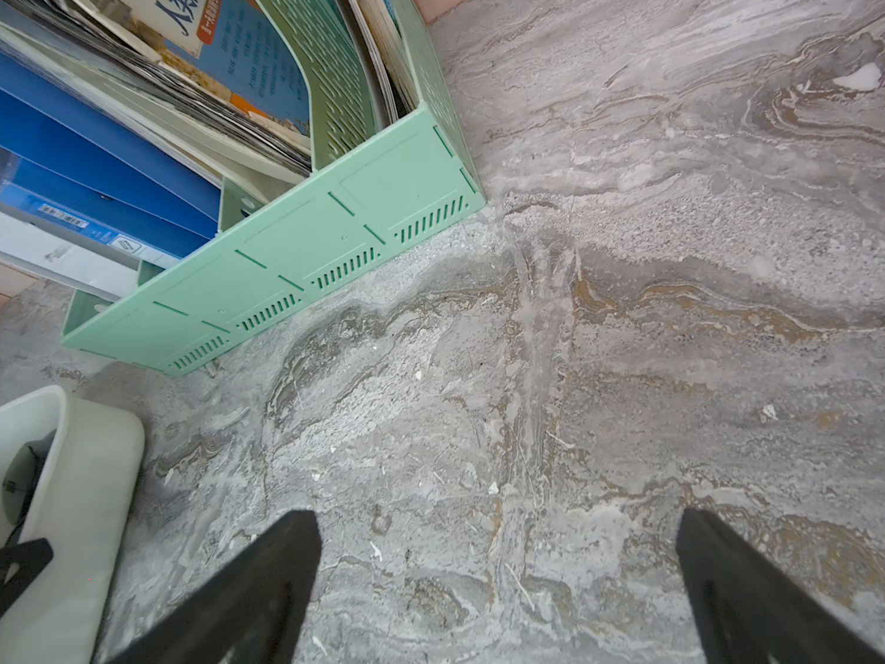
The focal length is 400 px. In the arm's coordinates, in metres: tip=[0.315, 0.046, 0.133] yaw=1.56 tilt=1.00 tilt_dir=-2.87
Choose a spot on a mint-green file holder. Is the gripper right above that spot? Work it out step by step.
Mint-green file holder: at (301, 248)
Going straight down, the gripper lands at: (603, 528)
Gap right in the picture ≈ -0.188 m
Gap up in the picture ≈ 0.167 m
Picture right, in the arm's axes = (cos(yaw), sin(yaw)) = (cos(1.56), sin(1.56)) = (0.011, 1.000)
Picture up, in the arm's axes = (-sin(yaw), cos(yaw)) = (-1.000, 0.011)
Move = gap right · picture right + gap up · picture up = -0.188 · (0.011, 1.000) + 0.167 · (-1.000, 0.011) = (-0.169, -0.186) m
Goal = tip + move = (0.315, 0.046) + (-0.169, -0.186) = (0.146, -0.140) m
Distance to move = √((-0.169)² + (-0.186)²) = 0.251 m
Lined up (within 0.02 m)? 0.251 ≥ 0.02, so no
